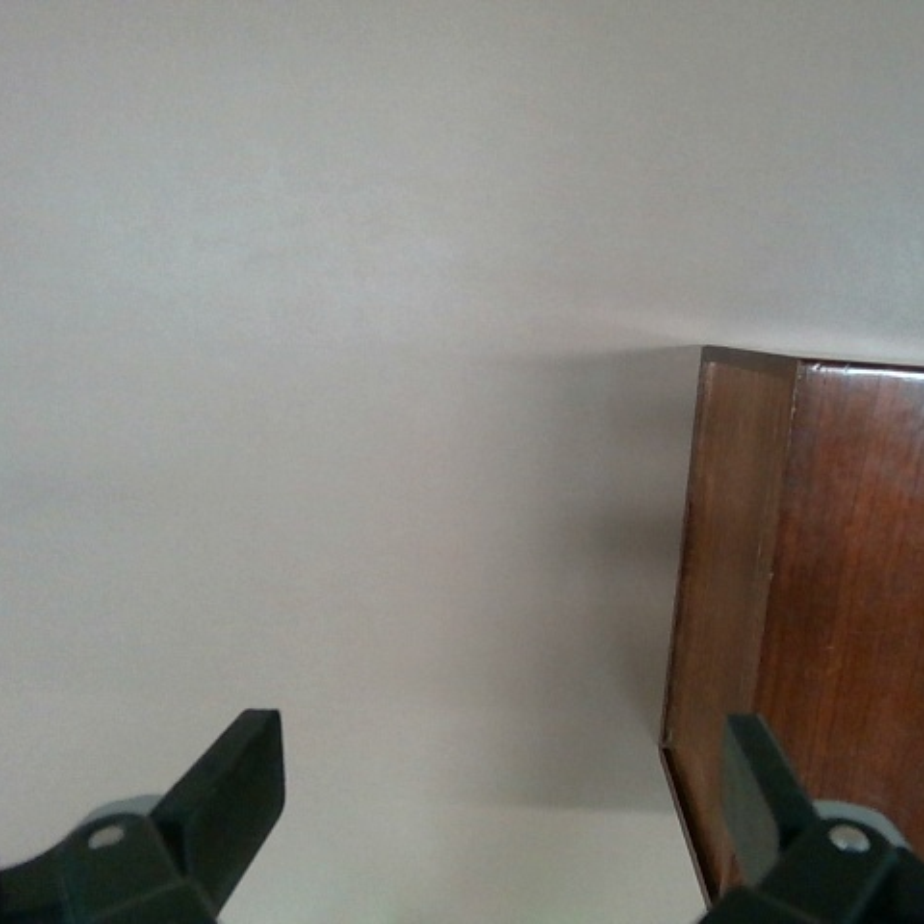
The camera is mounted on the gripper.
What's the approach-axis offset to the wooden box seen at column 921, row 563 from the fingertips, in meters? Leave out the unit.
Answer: 0.230
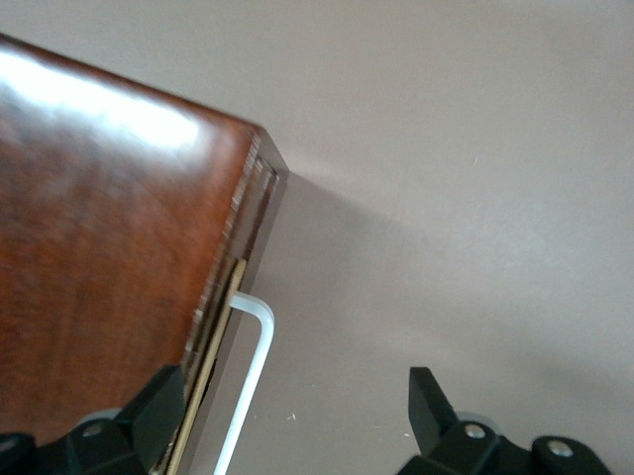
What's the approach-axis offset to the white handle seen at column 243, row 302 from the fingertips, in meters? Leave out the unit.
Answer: 0.066
